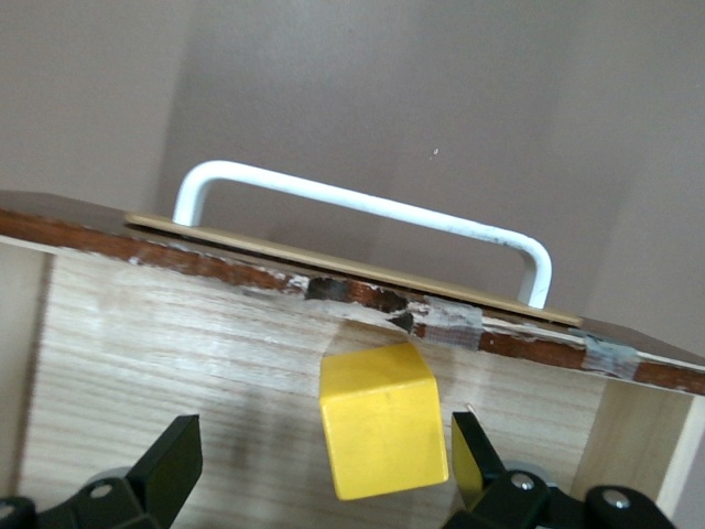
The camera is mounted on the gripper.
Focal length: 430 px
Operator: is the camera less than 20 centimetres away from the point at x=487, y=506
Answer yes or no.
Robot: yes
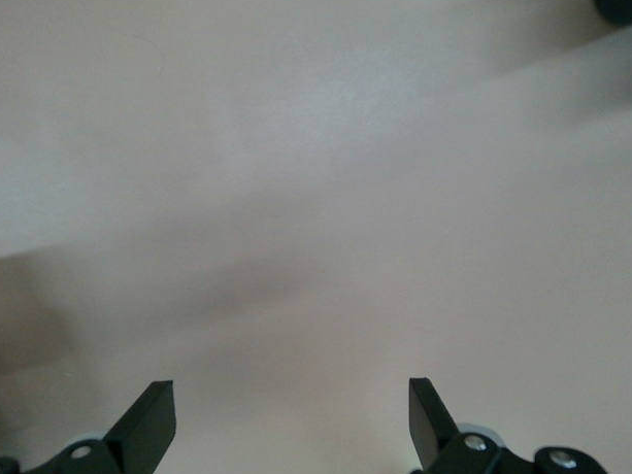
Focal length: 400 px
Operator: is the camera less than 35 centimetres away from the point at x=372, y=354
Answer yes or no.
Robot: no
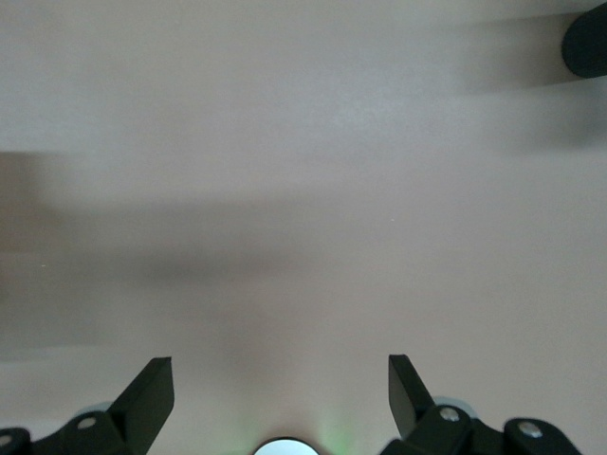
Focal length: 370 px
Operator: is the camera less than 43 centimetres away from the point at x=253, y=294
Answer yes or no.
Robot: no
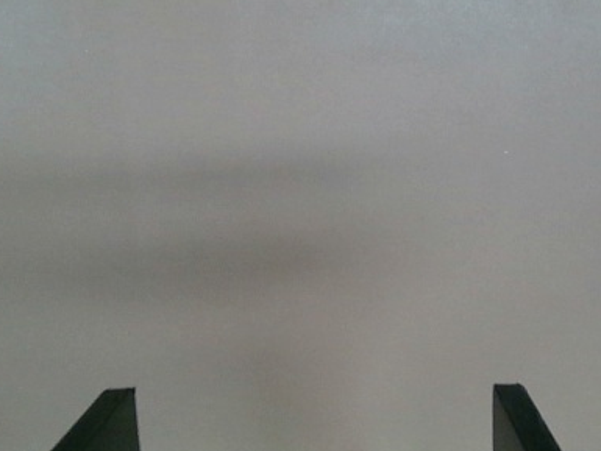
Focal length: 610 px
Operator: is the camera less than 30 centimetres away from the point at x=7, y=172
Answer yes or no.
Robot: no
